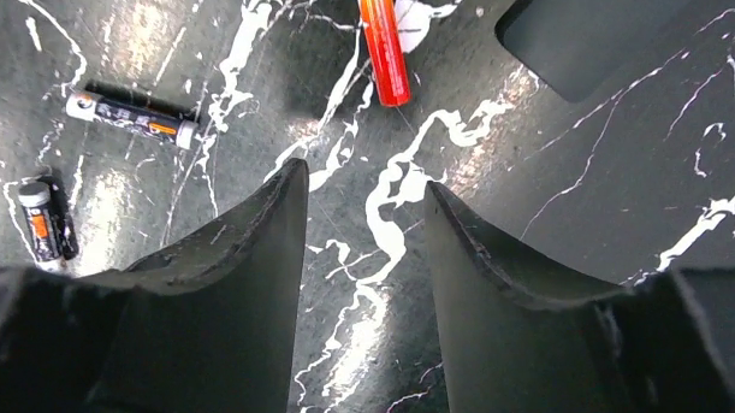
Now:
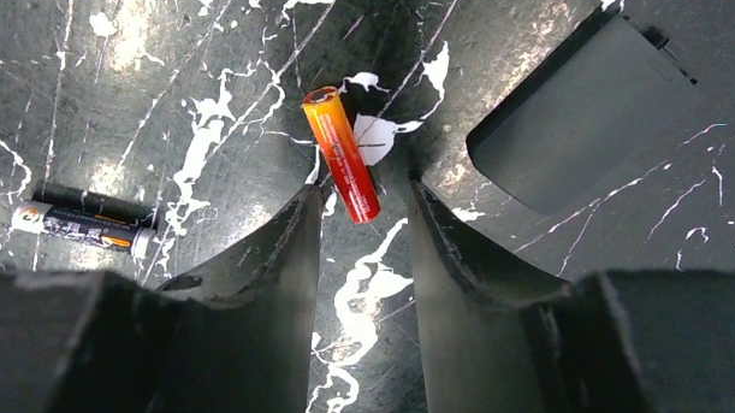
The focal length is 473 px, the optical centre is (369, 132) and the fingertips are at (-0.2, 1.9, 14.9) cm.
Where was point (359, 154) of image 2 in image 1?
[397, 38]
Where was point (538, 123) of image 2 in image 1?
[565, 1]
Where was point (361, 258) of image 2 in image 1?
[393, 156]
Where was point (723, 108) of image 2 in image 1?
out of view
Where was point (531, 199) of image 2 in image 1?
[559, 82]
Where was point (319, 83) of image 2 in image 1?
out of view
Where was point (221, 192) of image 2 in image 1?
[264, 82]
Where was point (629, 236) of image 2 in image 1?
[650, 133]
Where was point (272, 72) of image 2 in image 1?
out of view
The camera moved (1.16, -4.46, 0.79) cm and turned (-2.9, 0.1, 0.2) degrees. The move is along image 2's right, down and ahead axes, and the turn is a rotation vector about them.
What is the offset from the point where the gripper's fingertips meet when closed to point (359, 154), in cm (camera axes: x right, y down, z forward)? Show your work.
In image 1: (397, 38)
Lens distortion: small
Corrected for the turn = (397, 38) rotated by (2.9, -0.1, -0.2) degrees = (396, 13)
Parallax in y = 13 − 154 = -141 px
Pixels from centre = 13 − 132 = -119 px
Depth = (focal length × move down − pixels from centre × move ahead) / parallax = (473 × (-4.46) − (-119) × 0.79) / (-141) = (-2109.58 − (-94.01)) / (-141) = -2015.57 / (-141) = 14.3 cm
Right of the camera = (x − centre x) × depth / focal length = (359 − 369) × 14.3 / 473 = -0.3 cm
Down from the camera = (y − centre y) × depth / focal length = (154 − 132) × 14.3 / 473 = 0.7 cm
Offset = (right, down, depth) − fingertips = (-0.3, 0.7, 14.3) − (-0.2, 1.9, 14.9) = (-0.1, -1.2, -0.6) cm
Would the fingertips close on that exact spot? maybe
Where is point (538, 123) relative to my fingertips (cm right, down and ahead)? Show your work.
In image 1: (565, 1)
Lens distortion: small
Corrected for the turn = (565, 1) rotated by (2.9, -0.1, -0.2) degrees = (567, -26)
Parallax in y = -26 − 123 = -149 px
Pixels from centre = -26 − 132 = -158 px
Depth = (focal length × move down − pixels from centre × move ahead) / parallax = (473 × (-4.46) − (-158) × 0.79) / (-149) = (-2109.58 − (-124.82)) / (-149) = -1984.76 / (-149) = 13.3 cm
Right of the camera = (x − centre x) × depth / focal length = (538 − 369) × 13.3 / 473 = 4.8 cm
Down from the camera = (y − centre y) × depth / focal length = (123 − 132) × 13.3 / 473 = -0.3 cm
Offset = (right, down, depth) − fingertips = (4.8, -0.3, 13.3) − (-0.2, 1.9, 14.9) = (5.0, -2.2, -1.6) cm
Would the fingertips close on that exact spot? no
